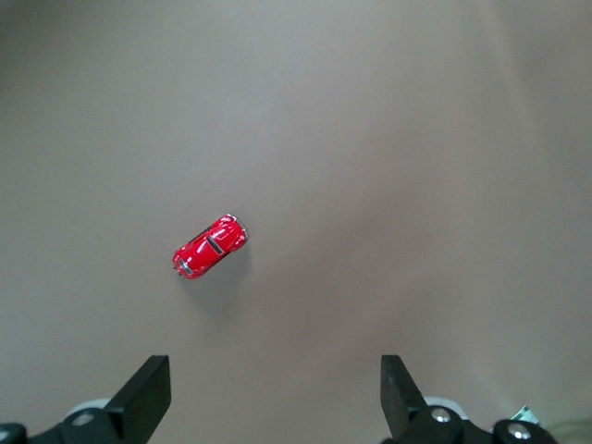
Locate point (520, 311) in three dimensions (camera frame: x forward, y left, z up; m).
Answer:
(0.565, -0.352, -0.136)

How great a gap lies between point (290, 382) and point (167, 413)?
190 millimetres

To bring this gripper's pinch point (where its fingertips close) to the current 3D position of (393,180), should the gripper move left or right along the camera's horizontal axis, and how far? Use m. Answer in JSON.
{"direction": "right", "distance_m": 0.147}

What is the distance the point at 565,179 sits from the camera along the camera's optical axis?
535mm

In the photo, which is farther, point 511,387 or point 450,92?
point 511,387

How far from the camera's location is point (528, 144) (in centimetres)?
52.1

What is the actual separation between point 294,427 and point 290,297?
0.707 ft

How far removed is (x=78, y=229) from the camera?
1.595ft

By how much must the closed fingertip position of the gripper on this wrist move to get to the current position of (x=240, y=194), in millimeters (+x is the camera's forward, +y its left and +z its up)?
(338, 72, 106)

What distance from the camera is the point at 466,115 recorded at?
0.508 metres

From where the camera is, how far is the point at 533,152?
524 mm

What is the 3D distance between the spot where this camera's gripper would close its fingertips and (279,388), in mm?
431

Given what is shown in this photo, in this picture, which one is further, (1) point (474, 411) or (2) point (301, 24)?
(1) point (474, 411)

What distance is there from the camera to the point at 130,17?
17.50 inches

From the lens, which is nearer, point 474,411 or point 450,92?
point 450,92

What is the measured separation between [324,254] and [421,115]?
241mm

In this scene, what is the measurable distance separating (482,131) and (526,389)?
0.430 m

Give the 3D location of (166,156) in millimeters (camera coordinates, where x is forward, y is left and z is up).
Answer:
(482, 179, 93)

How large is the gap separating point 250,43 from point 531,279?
1.790 feet

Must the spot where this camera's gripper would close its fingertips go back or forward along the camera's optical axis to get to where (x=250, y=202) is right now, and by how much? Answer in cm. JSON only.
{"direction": "forward", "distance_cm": 34.1}

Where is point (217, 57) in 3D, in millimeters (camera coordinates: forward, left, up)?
(467, 106, 220)

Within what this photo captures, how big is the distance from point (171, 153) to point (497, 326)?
55.8cm

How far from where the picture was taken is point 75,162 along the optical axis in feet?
1.542

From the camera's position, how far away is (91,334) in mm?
509

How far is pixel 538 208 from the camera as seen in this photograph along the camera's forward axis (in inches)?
21.26
